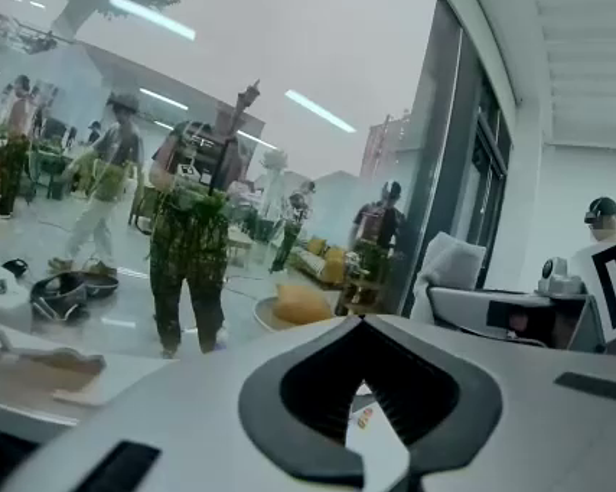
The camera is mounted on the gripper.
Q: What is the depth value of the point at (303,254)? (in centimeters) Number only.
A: 78.0
